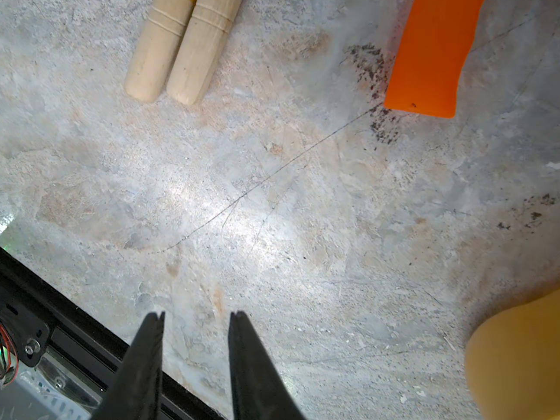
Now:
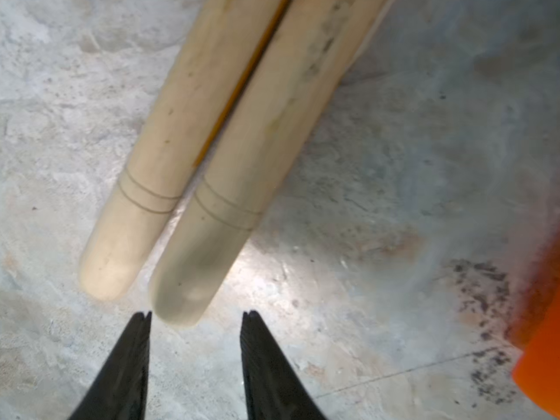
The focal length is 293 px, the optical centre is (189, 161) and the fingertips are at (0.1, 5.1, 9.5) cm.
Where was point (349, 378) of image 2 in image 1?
[298, 148]
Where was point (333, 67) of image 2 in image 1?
out of view
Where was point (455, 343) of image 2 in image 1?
[358, 105]
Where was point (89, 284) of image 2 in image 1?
[131, 89]
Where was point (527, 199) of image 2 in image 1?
out of view
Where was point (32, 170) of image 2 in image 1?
[90, 42]
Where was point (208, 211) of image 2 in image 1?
[198, 18]
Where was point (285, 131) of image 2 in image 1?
out of view
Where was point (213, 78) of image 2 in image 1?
out of view
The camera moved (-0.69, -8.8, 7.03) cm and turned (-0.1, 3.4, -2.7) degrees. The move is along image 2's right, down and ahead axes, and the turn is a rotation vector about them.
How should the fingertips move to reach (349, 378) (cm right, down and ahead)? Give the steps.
Same point in image 1: (298, 148)
Lens distortion: small
With the camera's turn undone = (298, 148) rotated by (0.1, -3.4, 2.7) degrees = (279, 152)
Shift in y = 152 - 378 = -226 px
Pixels from centre = 152 - 161 = -9 px
Depth = (focal length * move down - pixels from centre * move ahead) / shift = (293 * (-8.8) - (-9) * 7.03) / (-226) = (-2578.4 - (-63.27)) / (-226) = -2515.13 / (-226) = 11.1 cm
Right of the camera: about 6.0 cm
Down from the camera: about 7.7 cm
From the fingertips = (right, down, depth) - fingertips = (6.0, 7.7, 11.1) - (0.1, 5.1, 9.5) = (5.9, 2.6, 1.6) cm
Is that point where the fingertips would close? no
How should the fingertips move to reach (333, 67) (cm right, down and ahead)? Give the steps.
Same point in image 1: out of view, so can't triangulate
Estimated depth: about 7.7 cm
Right of the camera: about 3.8 cm
Down from the camera: about -2.3 cm
From the fingertips = (right, down, depth) - fingertips = (3.8, -2.3, 7.7) - (0.1, 5.1, 9.5) = (3.7, -7.4, -1.8) cm
Is that point where the fingertips would close? no
